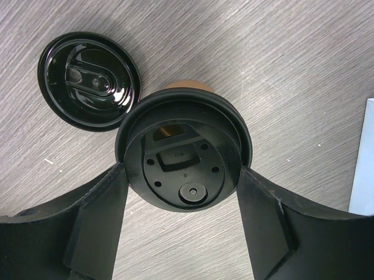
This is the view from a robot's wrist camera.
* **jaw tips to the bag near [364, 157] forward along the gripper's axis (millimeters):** 58
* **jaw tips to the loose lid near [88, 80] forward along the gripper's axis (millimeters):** 100
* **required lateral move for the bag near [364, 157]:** right
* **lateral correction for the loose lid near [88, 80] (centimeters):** 8.9 left
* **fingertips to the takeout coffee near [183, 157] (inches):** 0.5
